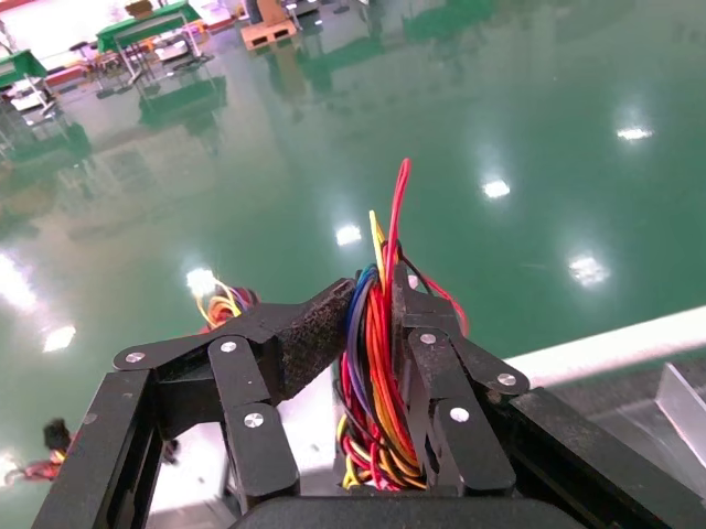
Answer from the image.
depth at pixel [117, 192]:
3.38m
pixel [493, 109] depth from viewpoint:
2.88m
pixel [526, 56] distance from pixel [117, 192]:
3.03m
